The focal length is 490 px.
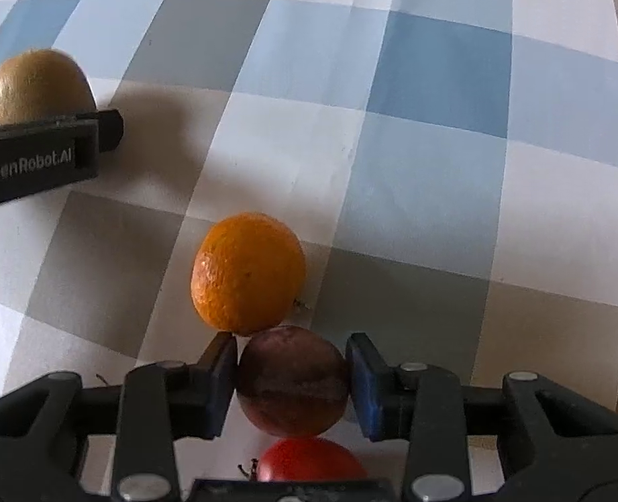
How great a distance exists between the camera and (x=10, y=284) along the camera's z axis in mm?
211

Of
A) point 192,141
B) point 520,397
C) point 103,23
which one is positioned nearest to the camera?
point 520,397

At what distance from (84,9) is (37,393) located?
26.9 centimetres

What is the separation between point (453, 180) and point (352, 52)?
3.18 inches

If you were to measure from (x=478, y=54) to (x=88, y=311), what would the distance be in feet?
0.708

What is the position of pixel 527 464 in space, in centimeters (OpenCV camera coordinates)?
(3.3, 3.3, 6.6)

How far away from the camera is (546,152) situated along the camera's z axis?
20.1cm

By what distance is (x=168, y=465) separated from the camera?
0.204 ft

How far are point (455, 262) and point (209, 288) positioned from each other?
0.313 ft

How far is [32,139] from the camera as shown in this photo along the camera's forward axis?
0.404ft

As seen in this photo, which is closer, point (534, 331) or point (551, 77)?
point (534, 331)

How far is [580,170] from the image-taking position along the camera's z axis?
197 millimetres

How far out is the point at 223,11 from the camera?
0.245 metres

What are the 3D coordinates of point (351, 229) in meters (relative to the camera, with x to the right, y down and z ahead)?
(0.017, -0.008, 0.200)

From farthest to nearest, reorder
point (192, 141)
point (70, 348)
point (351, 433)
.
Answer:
point (192, 141), point (70, 348), point (351, 433)

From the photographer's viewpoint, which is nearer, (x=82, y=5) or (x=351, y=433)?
(x=351, y=433)

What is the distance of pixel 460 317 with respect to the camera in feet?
0.608

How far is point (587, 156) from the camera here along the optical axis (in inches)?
7.80

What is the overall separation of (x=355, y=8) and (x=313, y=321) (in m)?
0.159

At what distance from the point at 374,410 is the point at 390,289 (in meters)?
0.097

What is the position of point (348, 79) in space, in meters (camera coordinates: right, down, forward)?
(0.019, -0.079, 0.222)

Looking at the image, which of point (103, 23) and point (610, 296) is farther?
point (103, 23)

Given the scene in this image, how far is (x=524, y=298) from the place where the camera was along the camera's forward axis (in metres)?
0.184
